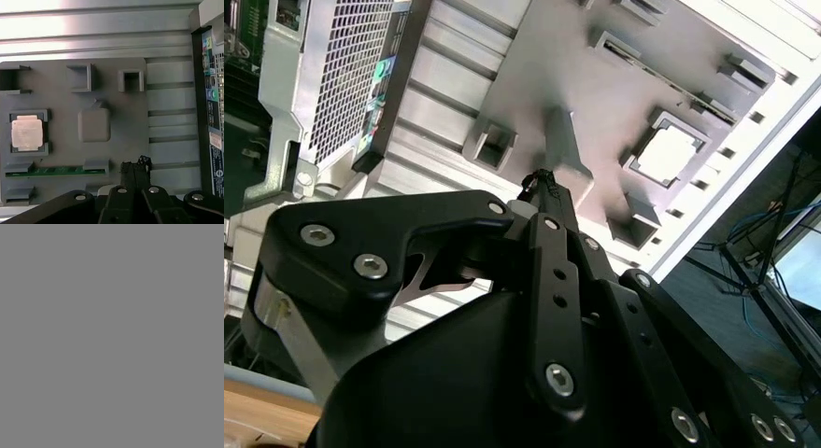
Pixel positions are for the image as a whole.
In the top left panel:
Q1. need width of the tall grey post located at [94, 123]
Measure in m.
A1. approximately 0.029 m

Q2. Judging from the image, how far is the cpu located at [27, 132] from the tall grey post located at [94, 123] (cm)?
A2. approximately 16.4 cm

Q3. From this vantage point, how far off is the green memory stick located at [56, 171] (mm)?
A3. approximately 349 mm

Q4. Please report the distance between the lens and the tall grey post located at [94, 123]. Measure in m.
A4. approximately 0.230 m

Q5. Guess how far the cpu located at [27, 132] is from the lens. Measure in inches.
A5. approximately 13.8 in

